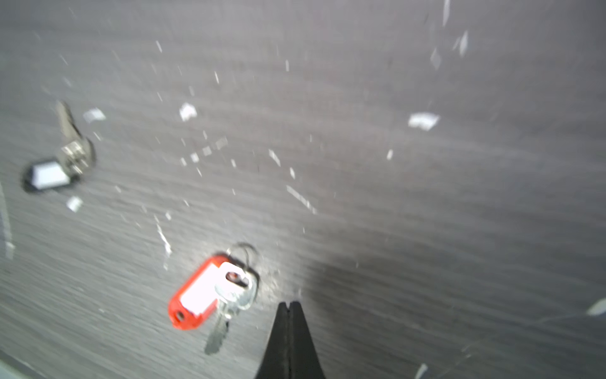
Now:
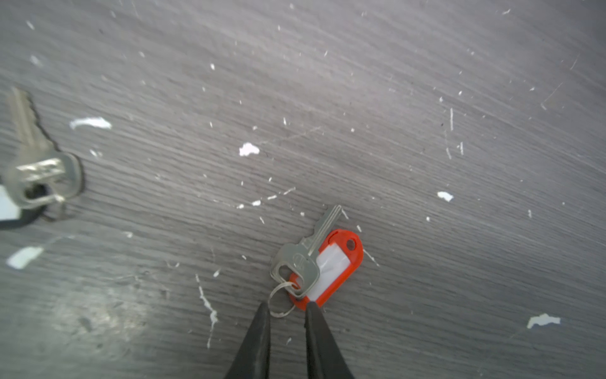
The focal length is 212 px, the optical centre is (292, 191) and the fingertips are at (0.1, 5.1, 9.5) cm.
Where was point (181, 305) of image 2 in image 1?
[148, 237]
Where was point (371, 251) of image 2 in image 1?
[306, 197]
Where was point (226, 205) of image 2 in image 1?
[173, 162]
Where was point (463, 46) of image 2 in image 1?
out of view
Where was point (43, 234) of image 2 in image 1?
[80, 190]
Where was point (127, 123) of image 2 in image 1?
[112, 111]
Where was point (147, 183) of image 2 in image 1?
[125, 152]
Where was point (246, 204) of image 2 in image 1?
[187, 160]
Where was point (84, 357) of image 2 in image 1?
[102, 264]
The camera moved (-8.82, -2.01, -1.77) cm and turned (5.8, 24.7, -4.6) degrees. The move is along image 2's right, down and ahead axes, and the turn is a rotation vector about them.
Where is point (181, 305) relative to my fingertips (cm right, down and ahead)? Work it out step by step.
Match in image 1: (148, 237)
Lens distortion: small
With the camera's turn undone = (148, 237) rotated by (-5.8, -24.7, 4.6) degrees = (-79, 272)
Shift in x = -79 - 181 = -260 px
Pixels from centre = -79 - 292 = -371 px
Depth = (focal length * move right - pixels from centre * move ahead) / shift = (212 * (-8.82) - (-371) * (-1.77)) / (-260) = (-1869.84 - 656.67) / (-260) = -2526.51 / (-260) = 9.7 cm
Right of the camera: about -5.1 cm
Down from the camera: about 4.9 cm
From the fingertips = (right, down, depth) - fingertips = (-5.1, 4.9, 9.7) - (0.1, 5.1, 9.5) = (-5.2, -0.2, 0.2) cm
Between the fingers? no
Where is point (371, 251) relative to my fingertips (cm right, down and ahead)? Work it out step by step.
Match in image 1: (306, 197)
Lens distortion: small
With the camera's turn undone = (306, 197) rotated by (-5.8, -24.7, 4.6) degrees = (209, 217)
Shift in x = 209 - 371 = -162 px
Pixels from centre = 209 - 292 = -83 px
Depth = (focal length * move right - pixels from centre * move ahead) / shift = (212 * (-8.82) - (-83) * (-1.77)) / (-162) = (-1869.84 - 146.91) / (-162) = -2016.75 / (-162) = 12.4 cm
Right of the camera: about 4.7 cm
Down from the camera: about 3.3 cm
From the fingertips = (right, down, depth) - fingertips = (4.7, 3.3, 12.4) - (0.1, 5.1, 9.5) = (4.6, -1.8, 2.9) cm
Between the fingers? no
